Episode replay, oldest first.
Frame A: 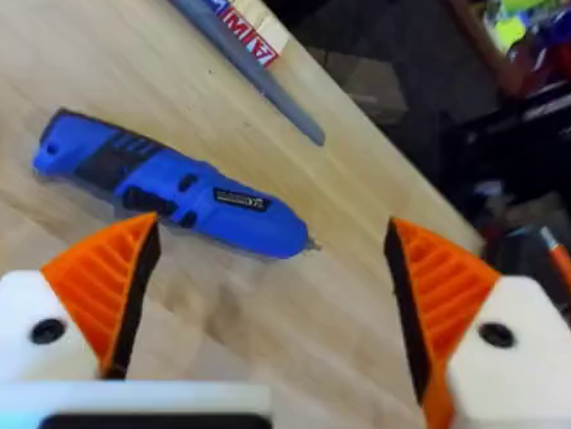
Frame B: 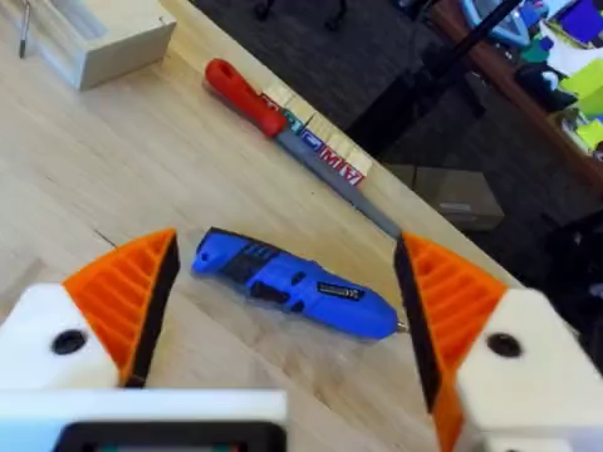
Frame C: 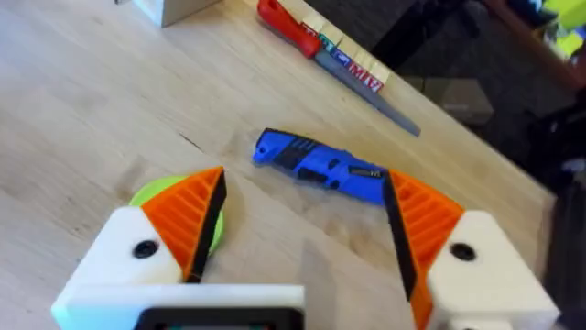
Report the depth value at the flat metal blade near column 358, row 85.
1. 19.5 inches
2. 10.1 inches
1.
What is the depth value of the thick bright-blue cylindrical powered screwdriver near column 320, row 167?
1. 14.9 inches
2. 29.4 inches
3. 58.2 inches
1.
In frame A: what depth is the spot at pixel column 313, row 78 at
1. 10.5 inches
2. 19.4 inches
2.
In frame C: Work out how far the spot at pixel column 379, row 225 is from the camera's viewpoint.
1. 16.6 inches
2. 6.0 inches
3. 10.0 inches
1.
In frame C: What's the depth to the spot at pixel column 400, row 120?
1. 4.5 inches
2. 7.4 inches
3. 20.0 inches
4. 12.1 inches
3.
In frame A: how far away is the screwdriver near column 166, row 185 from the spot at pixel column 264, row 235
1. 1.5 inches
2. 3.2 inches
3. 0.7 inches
2.
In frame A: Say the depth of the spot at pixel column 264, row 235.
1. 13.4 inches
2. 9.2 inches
1.
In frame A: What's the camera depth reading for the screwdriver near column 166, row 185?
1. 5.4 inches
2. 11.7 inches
2.
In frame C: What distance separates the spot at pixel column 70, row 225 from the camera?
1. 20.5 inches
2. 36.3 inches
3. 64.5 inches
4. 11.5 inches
4.
